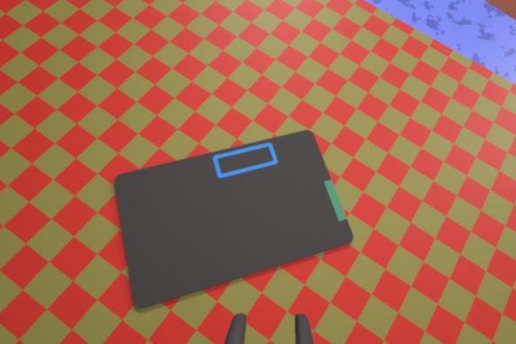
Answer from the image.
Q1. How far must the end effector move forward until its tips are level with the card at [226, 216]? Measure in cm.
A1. 4.7 cm along the approach axis.

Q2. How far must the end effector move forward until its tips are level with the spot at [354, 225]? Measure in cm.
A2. 4.9 cm along the approach axis.

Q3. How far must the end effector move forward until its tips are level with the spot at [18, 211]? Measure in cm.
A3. 4.3 cm along the approach axis.

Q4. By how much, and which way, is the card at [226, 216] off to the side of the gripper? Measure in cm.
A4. 1.9 cm to the left, approximately.

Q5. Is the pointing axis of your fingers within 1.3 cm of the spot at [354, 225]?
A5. Nope

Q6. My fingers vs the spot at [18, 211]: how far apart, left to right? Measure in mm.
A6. That's 98 mm to the left.

